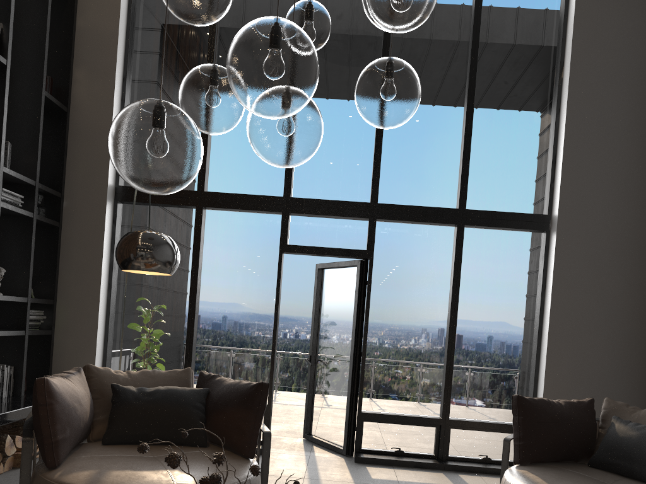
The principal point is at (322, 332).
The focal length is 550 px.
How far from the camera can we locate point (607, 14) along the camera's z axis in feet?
16.8

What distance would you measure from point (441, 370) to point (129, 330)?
10.4 feet

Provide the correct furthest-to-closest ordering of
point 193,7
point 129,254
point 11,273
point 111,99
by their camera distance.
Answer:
point 111,99 > point 11,273 > point 129,254 > point 193,7

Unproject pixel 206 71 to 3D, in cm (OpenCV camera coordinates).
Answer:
(-40, -90, 190)

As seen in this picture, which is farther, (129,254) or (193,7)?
(129,254)

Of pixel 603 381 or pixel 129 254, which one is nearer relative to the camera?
pixel 129 254

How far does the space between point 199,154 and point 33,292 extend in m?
4.60

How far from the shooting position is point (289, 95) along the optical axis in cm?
137

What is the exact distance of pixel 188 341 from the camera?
5468mm

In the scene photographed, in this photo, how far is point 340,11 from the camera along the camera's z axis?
5.48m

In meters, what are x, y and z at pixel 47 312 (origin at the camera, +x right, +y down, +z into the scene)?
(-2.65, -0.19, 5.31)

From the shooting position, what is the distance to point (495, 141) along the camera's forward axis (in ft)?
17.9

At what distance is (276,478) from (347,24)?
441 cm

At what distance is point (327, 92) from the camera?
5.49 metres

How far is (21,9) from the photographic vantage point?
4.83m

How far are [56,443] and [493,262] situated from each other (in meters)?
4.18

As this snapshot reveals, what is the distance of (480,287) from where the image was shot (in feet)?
17.9

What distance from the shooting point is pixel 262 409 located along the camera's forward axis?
11.8 ft

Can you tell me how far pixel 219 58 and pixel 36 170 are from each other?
2.10 metres

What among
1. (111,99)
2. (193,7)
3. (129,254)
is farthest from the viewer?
(111,99)

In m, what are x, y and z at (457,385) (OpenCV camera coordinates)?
(1.34, 0.53, 5.48)

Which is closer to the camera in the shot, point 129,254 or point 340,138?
point 129,254

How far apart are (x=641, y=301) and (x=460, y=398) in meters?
1.89
